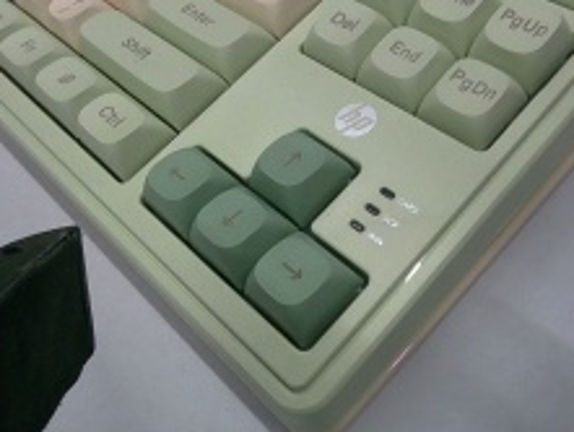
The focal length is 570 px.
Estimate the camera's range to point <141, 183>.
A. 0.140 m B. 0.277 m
A
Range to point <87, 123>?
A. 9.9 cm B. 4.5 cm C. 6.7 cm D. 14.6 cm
D
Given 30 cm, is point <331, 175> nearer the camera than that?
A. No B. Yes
B
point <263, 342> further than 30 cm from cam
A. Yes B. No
B
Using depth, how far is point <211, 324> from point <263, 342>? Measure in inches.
0.5 in
